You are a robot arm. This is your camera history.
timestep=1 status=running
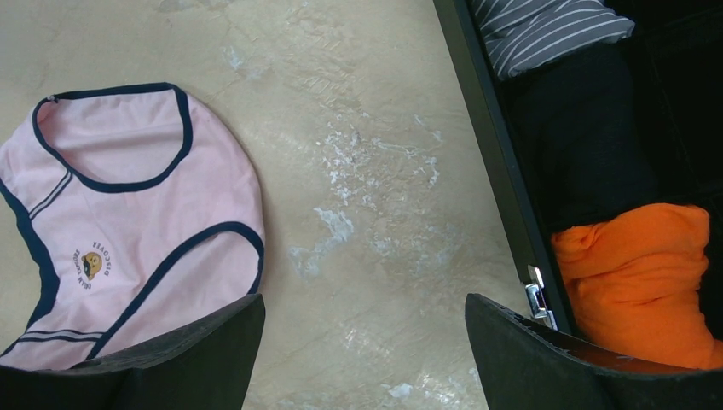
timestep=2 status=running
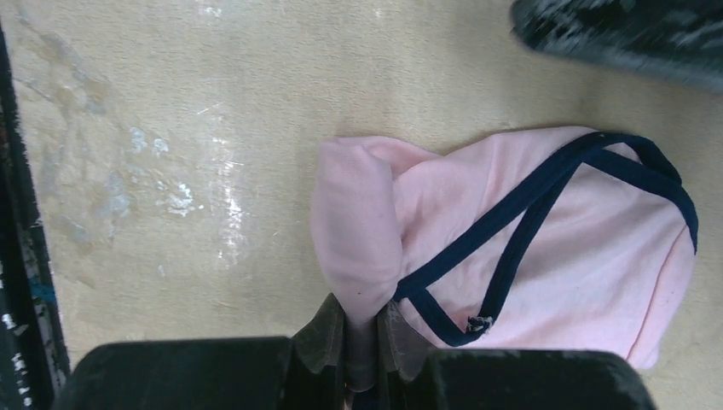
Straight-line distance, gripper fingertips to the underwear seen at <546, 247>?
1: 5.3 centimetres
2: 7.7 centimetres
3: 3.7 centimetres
2
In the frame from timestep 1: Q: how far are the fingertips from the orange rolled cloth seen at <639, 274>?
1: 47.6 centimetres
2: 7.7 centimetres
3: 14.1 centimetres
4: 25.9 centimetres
3
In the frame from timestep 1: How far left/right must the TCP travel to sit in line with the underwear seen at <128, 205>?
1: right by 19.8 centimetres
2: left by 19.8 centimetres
2
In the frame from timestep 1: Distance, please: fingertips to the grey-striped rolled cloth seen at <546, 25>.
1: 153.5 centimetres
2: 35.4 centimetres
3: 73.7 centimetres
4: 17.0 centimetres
4
